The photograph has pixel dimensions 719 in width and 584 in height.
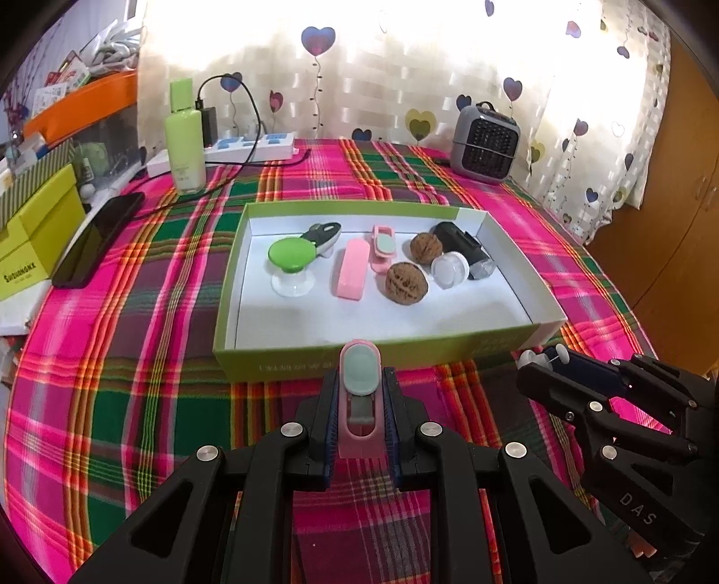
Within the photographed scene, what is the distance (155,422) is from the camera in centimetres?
12.1

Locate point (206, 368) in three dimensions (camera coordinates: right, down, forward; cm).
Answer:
(-9.5, 3.9, 15.0)

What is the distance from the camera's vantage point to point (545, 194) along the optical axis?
625mm

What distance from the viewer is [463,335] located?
14.7 centimetres

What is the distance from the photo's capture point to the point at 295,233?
240 mm

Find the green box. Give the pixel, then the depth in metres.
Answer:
(431, 355), 0.158 metres

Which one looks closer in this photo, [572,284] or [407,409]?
[407,409]

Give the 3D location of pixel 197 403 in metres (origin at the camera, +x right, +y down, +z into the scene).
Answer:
(-0.095, 0.057, 0.136)

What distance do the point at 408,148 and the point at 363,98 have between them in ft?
0.452

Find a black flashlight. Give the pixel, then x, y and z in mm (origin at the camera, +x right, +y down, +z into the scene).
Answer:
[463,249], at (92, -49, 230)

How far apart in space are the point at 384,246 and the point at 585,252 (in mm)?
360

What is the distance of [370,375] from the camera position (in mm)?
108

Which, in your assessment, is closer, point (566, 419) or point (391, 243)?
point (566, 419)

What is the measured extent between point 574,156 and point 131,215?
108.6 centimetres

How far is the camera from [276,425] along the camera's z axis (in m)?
0.137

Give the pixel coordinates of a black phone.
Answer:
(96, 238)

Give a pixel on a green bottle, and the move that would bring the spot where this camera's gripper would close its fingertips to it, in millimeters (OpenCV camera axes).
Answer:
[184,139], offset (-203, -228, 100)

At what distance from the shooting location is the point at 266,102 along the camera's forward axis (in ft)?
1.336

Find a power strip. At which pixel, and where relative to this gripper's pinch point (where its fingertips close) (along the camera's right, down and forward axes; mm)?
(247,144), offset (-172, -283, 218)

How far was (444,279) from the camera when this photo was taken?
21.4cm

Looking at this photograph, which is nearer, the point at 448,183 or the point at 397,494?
the point at 397,494

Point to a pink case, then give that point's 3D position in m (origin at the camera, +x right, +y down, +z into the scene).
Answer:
(350, 273), at (-0.006, -0.022, 0.187)

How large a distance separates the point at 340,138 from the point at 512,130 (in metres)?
0.325
